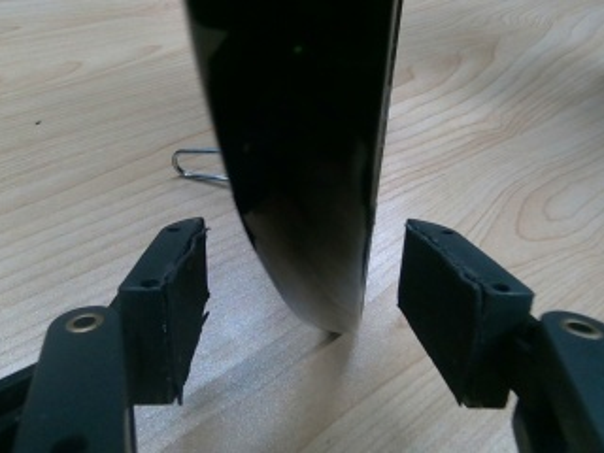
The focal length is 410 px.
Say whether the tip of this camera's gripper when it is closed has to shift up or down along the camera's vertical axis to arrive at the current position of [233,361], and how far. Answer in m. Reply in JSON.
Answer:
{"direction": "down", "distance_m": 0.033}

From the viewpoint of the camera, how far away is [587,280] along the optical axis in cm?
16.7

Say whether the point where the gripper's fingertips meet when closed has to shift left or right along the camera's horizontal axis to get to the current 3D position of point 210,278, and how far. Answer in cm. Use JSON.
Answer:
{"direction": "left", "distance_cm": 3.1}

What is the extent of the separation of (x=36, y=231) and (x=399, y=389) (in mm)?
135

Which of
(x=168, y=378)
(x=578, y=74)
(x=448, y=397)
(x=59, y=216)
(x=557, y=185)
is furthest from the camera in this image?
(x=578, y=74)

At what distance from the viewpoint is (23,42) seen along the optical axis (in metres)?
0.232

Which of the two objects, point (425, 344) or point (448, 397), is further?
point (448, 397)

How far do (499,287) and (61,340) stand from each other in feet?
0.234

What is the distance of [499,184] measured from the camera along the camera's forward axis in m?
0.202

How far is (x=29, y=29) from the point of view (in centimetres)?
24.5

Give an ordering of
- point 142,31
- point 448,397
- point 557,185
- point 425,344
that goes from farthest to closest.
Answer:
point 142,31 → point 557,185 → point 448,397 → point 425,344

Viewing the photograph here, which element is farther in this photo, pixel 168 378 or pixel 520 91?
pixel 520 91

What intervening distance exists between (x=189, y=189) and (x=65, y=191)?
1.95 inches

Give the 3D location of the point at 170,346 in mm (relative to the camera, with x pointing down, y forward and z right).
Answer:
(21, 70, -23)

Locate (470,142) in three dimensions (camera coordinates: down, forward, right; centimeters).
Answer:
(-4.4, 22.4, 8.8)

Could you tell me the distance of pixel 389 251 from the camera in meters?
0.162

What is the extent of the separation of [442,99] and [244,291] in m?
0.182

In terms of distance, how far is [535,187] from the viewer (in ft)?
0.670

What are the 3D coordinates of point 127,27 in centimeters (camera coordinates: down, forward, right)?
(-13.4, 26.4, -11.7)

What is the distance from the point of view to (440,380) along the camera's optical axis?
0.129m

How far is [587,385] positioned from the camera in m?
0.055

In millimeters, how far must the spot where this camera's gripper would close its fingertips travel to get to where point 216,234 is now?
51

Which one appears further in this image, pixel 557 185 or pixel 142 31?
pixel 142 31

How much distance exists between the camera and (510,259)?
6.65 inches

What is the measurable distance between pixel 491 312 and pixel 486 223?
0.121 m

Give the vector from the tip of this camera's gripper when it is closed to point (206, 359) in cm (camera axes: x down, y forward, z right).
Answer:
(3.2, 0.7, -2.8)

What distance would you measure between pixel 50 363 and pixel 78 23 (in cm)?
28.1
